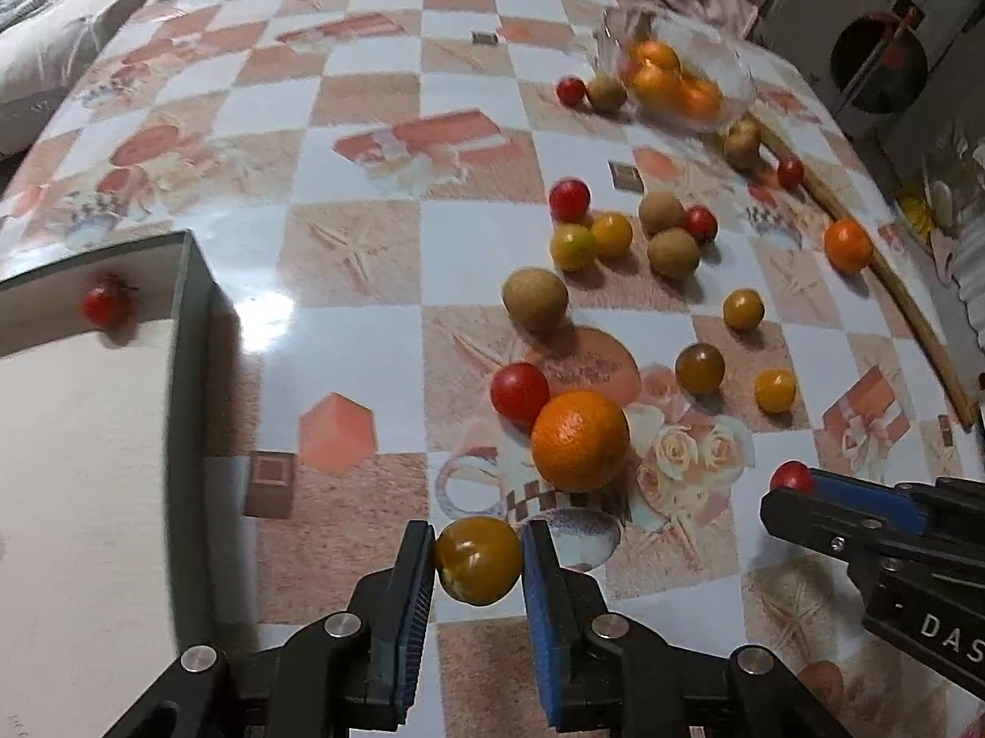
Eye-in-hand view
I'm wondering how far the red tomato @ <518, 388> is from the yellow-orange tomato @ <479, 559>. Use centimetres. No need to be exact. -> 8 centimetres
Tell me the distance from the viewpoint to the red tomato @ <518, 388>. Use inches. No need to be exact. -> 7 inches
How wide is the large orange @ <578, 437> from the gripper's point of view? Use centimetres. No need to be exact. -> 3 centimetres
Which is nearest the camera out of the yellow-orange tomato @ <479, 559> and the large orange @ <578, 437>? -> the yellow-orange tomato
